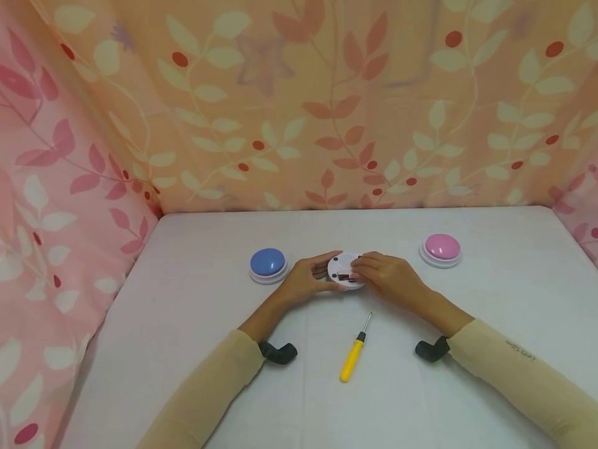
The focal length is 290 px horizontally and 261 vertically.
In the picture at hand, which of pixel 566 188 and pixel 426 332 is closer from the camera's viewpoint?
pixel 426 332

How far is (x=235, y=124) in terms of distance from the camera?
589mm

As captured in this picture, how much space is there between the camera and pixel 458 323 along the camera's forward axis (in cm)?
43.4

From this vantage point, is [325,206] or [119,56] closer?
[119,56]

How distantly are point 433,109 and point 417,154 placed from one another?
4.44 inches

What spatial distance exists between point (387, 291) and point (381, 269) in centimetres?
4.4

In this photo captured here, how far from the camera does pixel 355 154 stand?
61.8 centimetres

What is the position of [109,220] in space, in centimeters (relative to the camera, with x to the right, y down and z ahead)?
(-38.1, -0.9, 63.4)

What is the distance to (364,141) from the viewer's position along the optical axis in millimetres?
593

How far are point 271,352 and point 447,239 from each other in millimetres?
445

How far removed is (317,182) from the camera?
698 mm

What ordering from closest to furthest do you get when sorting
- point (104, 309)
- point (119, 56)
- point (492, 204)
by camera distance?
point (119, 56)
point (104, 309)
point (492, 204)

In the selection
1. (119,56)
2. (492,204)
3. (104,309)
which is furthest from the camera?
(492,204)

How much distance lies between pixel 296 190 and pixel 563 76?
1.856 feet

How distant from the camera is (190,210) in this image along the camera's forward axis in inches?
31.38

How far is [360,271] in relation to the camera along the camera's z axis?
1.703 feet

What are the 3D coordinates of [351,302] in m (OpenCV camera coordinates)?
(0.104, 0.171, 0.566)

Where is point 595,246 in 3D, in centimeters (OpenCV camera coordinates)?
(63.9, 5.2, 56.5)

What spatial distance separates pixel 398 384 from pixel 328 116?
0.538 m

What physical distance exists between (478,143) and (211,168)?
22.95 inches

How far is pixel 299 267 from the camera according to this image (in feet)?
1.847

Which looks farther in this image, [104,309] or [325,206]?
[325,206]

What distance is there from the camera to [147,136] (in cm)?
60.8
